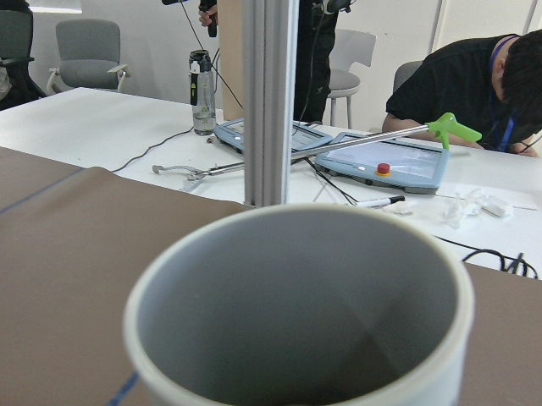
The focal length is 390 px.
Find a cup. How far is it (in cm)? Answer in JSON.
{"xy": [290, 304], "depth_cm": 13.7}
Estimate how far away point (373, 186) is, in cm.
91.0
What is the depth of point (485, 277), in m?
0.508
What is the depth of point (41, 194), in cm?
67.9
